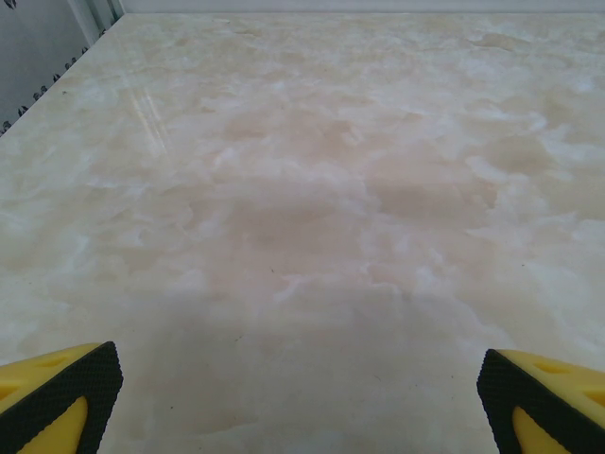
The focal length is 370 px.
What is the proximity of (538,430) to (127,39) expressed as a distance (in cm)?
42.5

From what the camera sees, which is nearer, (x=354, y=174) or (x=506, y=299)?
(x=506, y=299)

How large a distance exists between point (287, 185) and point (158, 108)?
13.4cm

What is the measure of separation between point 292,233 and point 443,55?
214 mm

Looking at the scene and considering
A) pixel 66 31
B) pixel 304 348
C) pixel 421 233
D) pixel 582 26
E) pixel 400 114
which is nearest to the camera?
pixel 304 348

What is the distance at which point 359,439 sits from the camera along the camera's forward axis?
0.440 ft

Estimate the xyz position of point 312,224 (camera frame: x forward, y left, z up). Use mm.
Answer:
(198, -9, 3)

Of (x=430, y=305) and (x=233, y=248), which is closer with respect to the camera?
(x=430, y=305)

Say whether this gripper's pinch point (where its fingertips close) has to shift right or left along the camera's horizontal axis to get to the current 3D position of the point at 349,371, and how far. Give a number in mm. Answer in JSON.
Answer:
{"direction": "right", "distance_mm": 21}

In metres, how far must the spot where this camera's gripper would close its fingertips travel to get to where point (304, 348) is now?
0.065

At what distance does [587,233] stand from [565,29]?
0.751 feet

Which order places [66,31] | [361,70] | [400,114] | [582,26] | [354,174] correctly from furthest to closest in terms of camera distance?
[66,31]
[582,26]
[361,70]
[400,114]
[354,174]

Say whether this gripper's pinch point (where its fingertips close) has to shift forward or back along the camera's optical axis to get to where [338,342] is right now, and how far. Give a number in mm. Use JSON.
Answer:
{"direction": "forward", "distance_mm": 63}

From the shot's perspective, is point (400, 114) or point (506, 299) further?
point (400, 114)

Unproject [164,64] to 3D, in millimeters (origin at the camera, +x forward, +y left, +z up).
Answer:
(322, 115, 144)

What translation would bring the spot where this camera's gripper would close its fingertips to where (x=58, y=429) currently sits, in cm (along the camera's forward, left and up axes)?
(-2.1, 4.8, -0.5)

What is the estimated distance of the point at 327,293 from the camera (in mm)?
172

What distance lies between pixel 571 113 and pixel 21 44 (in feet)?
1.518

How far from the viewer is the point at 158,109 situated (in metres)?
0.279

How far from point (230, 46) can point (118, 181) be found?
0.177m

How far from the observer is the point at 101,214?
8.44 inches

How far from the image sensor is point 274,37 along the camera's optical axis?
339 mm

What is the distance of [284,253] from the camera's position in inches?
7.39

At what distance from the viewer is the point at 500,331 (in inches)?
6.12

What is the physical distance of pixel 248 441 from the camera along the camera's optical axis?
0.136m

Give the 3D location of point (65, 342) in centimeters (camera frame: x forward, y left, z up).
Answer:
(16.6, 10.4, -5.1)

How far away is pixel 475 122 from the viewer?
0.243 metres
